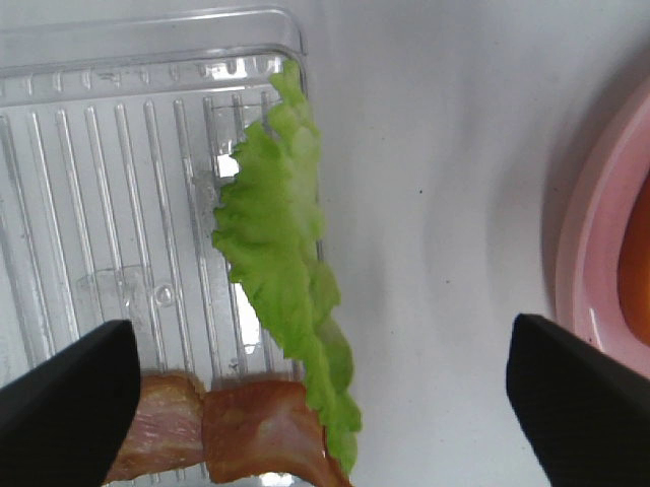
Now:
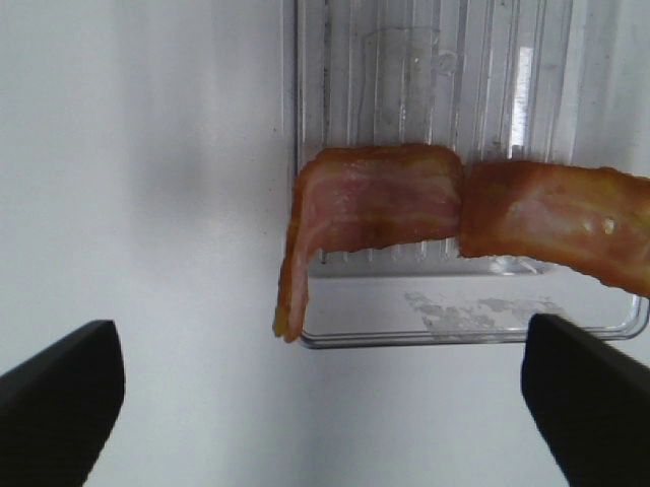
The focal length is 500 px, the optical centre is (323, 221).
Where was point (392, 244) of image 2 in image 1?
[142, 474]
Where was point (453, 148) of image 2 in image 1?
[192, 372]
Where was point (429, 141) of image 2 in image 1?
[165, 368]
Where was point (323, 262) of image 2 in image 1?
out of view
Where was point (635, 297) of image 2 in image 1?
out of view
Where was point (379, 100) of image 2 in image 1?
hidden
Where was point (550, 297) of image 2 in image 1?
out of view
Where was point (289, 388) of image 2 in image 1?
out of view
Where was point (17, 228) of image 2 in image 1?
out of view
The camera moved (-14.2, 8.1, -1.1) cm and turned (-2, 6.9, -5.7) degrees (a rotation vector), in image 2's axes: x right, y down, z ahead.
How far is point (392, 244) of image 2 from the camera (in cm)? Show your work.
In image 1: (142, 474)
Lens distortion: small
With the camera's turn undone = (142, 474) rotated by (2, -6.9, 5.7) degrees = (49, 443)
Shift in x = 49 - 392 = -343 px
Pixels from centre = 49 - 323 = -274 px
Depth = (focal length * move right - pixels from centre * move ahead) / shift = (500 * (-14.2) - (-274) * (-1.1)) / (-343) = (-7100 - 301.4) / (-343) = -7401.4 / (-343) = 21.6 cm
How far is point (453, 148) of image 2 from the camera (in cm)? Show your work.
In image 1: (192, 372)
Lens distortion: small
With the camera's turn undone = (192, 372) rotated by (2, -6.9, 5.7) degrees = (113, 342)
Shift in x = 113 - 453 = -340 px
Pixels from centre = 113 - 323 = -210 px
Depth = (focal length * move right - pixels from centre * move ahead) / shift = (500 * (-14.2) - (-210) * (-1.1)) / (-340) = (-7100 - 231) / (-340) = -7331 / (-340) = 21.6 cm
